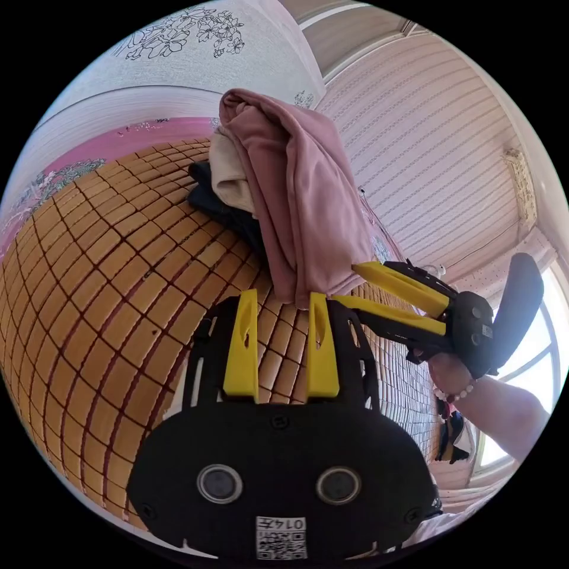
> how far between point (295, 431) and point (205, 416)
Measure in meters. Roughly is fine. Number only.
0.03
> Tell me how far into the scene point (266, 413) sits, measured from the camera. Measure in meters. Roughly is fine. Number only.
0.05
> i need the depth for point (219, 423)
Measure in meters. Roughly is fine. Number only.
0.04
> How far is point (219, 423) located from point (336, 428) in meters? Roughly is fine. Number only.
0.04
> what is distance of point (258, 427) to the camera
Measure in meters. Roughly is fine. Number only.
0.04
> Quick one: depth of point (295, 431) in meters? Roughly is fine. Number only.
0.04
